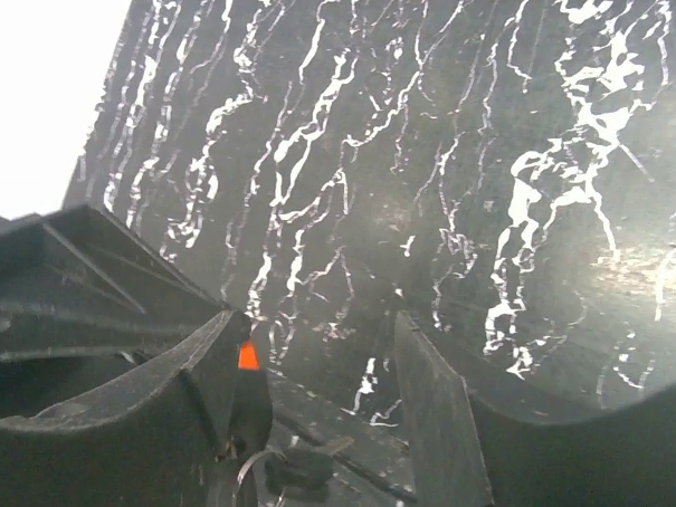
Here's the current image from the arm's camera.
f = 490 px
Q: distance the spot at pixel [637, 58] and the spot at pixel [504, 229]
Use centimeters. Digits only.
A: 13.1
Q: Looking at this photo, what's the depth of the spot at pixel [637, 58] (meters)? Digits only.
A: 0.305
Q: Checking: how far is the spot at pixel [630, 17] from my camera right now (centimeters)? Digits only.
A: 31.2
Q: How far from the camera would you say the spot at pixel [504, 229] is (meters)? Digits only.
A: 0.326
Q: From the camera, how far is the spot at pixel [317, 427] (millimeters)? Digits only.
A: 374
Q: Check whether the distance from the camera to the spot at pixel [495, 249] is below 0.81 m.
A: Yes
